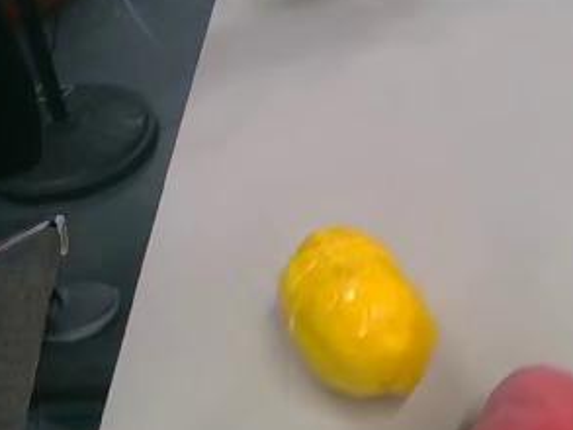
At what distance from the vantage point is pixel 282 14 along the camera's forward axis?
1.663 feet

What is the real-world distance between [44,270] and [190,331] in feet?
0.757

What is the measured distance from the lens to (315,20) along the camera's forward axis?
1.635 ft

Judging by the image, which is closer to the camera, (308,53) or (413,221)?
(413,221)

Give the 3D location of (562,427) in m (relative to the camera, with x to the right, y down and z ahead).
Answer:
(0.079, 0.061, 0.225)

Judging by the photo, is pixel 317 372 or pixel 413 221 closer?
pixel 317 372

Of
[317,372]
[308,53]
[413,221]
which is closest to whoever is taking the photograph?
[317,372]

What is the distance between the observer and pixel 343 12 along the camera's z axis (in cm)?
50.5

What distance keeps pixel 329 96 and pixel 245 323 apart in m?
0.164

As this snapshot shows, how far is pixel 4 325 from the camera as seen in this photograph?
7.9 cm

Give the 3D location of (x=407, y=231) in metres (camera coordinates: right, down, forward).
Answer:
(0.055, 0.007, 0.355)

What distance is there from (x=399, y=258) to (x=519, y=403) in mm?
118

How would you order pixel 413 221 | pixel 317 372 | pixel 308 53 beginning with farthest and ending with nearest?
pixel 308 53 > pixel 413 221 > pixel 317 372

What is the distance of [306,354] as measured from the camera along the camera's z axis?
283 mm

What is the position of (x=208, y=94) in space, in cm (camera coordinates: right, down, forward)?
(-4.5, -6.9, 44.3)

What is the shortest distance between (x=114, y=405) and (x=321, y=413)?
7.8 cm

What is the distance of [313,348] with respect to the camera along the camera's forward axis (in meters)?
0.276

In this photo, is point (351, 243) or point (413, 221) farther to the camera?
point (413, 221)

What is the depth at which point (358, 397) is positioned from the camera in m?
0.295

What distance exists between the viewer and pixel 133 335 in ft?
1.052

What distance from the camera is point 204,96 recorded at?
441mm

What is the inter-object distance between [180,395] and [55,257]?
210 mm

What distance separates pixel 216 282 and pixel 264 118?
4.72 inches
